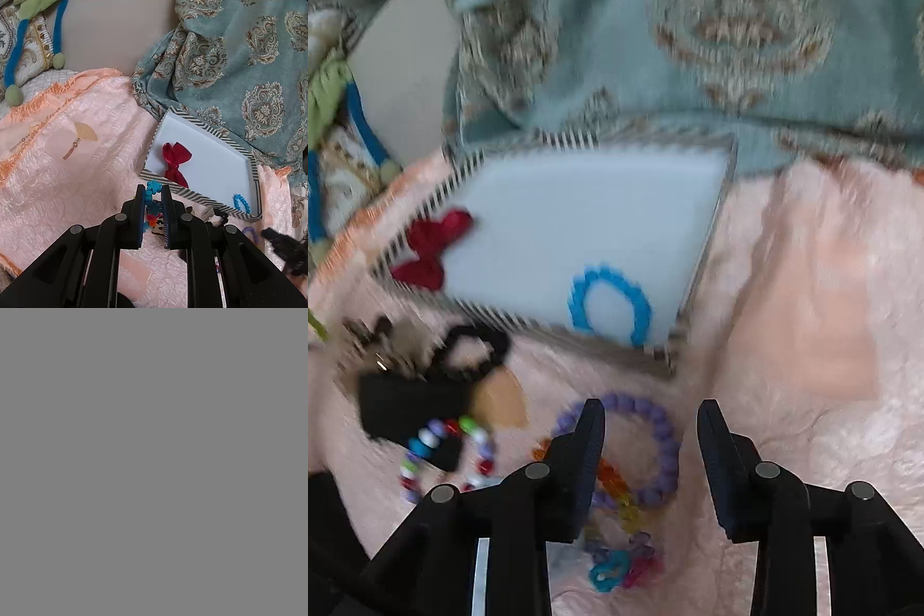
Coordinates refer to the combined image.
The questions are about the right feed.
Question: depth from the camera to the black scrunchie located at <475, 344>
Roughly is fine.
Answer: ~9 inches

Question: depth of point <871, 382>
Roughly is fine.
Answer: ~5 inches

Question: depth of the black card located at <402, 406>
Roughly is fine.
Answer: ~6 inches

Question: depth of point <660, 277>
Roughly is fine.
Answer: ~8 inches

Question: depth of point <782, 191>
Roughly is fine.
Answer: ~9 inches

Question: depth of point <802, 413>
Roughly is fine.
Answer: ~5 inches

